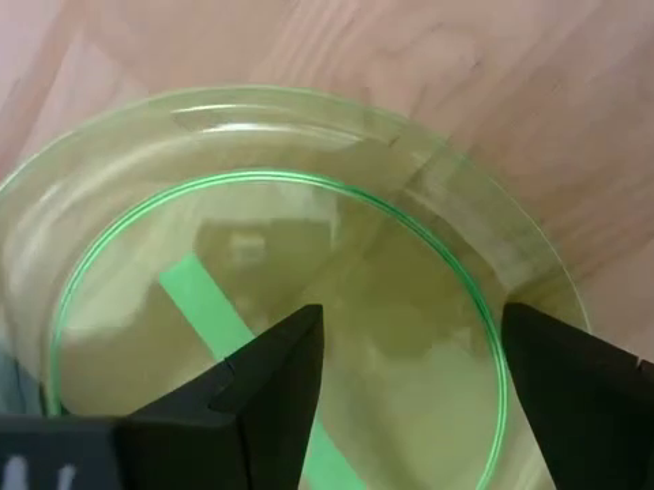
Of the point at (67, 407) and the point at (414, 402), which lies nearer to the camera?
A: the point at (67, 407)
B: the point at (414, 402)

B

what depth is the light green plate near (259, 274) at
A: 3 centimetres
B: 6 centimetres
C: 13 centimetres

C

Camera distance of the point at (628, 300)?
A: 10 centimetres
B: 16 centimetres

A

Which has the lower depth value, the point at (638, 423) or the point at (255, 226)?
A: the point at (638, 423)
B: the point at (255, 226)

A

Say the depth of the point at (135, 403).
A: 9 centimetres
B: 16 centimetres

B

